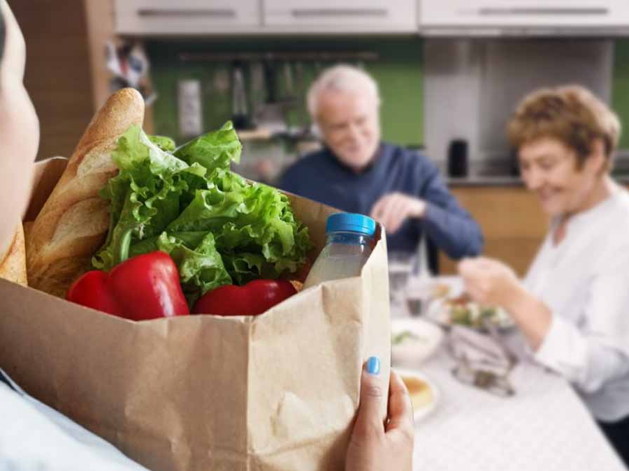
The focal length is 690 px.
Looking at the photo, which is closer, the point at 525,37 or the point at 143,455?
the point at 143,455

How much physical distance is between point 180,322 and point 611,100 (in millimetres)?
3617

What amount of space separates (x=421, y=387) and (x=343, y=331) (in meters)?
0.78

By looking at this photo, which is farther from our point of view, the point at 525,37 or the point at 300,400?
the point at 525,37

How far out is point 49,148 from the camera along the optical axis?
2.99m

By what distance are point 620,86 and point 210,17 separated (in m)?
2.14

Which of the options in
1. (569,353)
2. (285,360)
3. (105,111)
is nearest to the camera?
(285,360)

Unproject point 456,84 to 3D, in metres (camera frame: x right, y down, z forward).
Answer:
(0.75, -0.80, 3.61)

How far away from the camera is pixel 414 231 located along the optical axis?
254cm

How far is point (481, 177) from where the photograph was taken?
3281mm

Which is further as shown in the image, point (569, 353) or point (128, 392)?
point (569, 353)

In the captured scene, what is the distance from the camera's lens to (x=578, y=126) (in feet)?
5.55

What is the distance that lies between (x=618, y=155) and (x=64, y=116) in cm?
272

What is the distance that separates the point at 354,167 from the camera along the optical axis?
8.43ft

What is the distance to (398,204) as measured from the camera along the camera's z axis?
7.03 feet

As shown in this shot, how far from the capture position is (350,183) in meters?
2.58

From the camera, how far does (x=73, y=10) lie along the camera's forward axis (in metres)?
2.83

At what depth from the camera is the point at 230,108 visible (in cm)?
367

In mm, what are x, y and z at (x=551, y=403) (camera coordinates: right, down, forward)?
(425, 302, 1216)

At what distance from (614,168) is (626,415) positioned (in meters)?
2.11

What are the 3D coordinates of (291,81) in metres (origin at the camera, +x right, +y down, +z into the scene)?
(-0.12, -0.80, 3.58)

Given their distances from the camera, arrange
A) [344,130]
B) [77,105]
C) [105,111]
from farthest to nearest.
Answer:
1. [77,105]
2. [344,130]
3. [105,111]

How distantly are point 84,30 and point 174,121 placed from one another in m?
0.90
